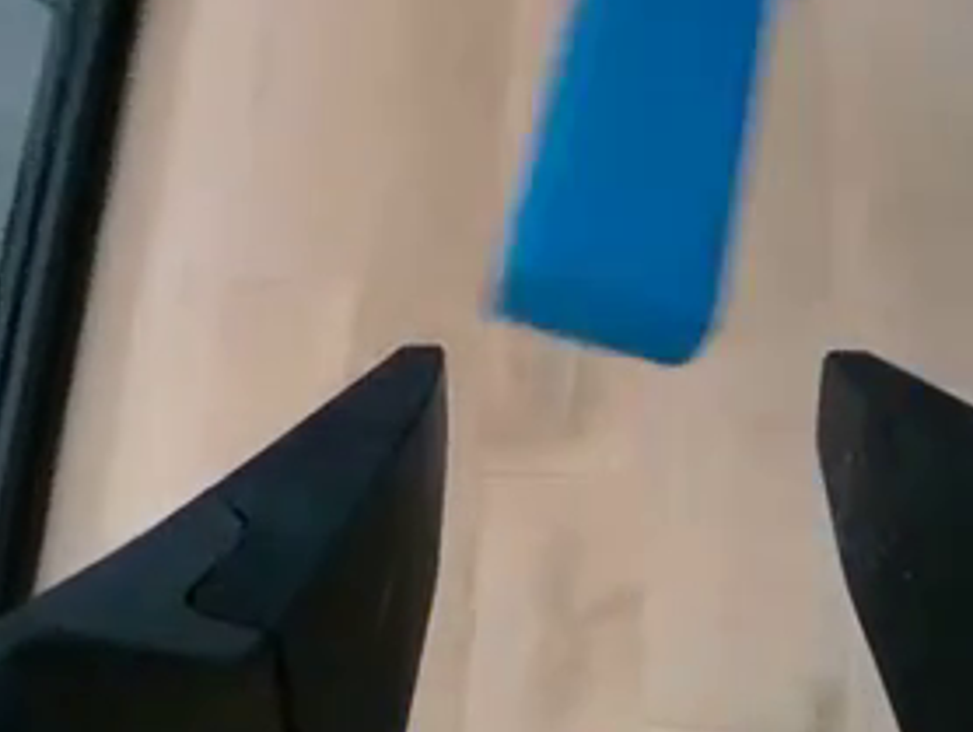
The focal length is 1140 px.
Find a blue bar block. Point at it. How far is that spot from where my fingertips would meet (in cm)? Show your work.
Where the fingertips would meet: at (646, 411), depth ≈ 11.0 cm
Blue bar block: at (614, 267), depth ≈ 12.1 cm
Ahead = object depth - fingertip depth = 12.1 - 11.0 = 1.1 cm
Right of the fingertips ≈ -0.2 cm
Down from the fingertips ≈ -1.3 cm
Straight-line distance = √(ahead² + right² + down²) = √(1.1² + (-0.2)² + (-1.3)²) = 1.7 cm
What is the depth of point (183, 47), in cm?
40.4
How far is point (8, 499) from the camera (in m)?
0.354
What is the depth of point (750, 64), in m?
0.134
